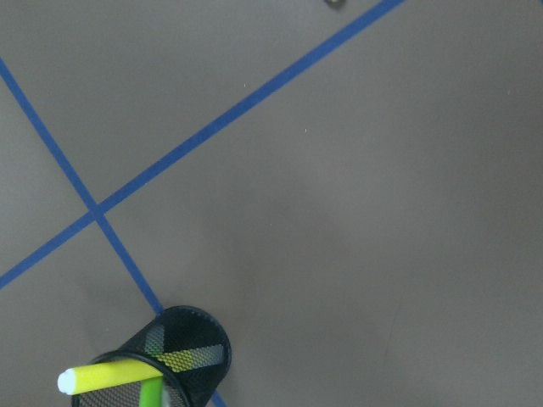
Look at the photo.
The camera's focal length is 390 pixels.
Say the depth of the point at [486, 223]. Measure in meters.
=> 0.297
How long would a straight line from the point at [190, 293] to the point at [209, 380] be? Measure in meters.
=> 0.076
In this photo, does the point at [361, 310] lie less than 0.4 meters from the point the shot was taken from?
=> Yep.
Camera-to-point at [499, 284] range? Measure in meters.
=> 0.300
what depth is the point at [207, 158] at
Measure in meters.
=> 0.336
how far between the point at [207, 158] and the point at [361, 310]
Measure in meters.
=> 0.181
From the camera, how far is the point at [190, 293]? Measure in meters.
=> 0.351
